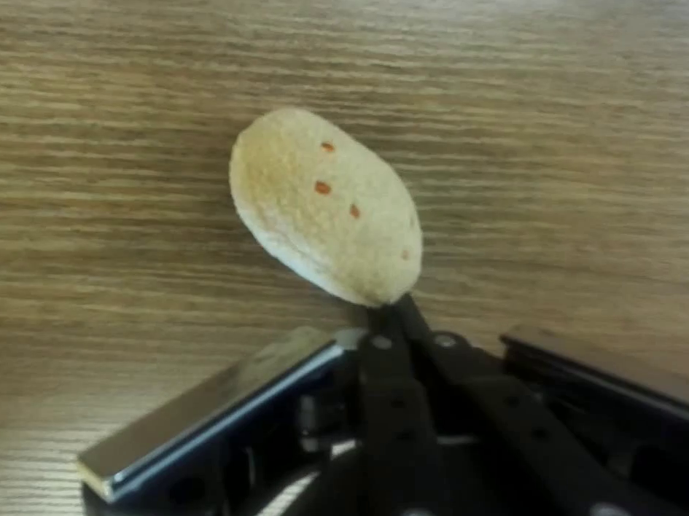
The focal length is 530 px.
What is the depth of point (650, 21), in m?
0.155
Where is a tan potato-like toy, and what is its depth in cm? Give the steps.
Pixel: (322, 199)
Edges: (236, 143), (419, 272)
Size in pixels = √((419 - 236)² + (272 - 143)²) = 224 px
Physical size ≈ 6.0 cm
Depth = focal length × physical size / size in pixels = 530 × 6.0 / 224 = 14.2 cm
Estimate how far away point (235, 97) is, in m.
0.150
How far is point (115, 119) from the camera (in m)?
0.148
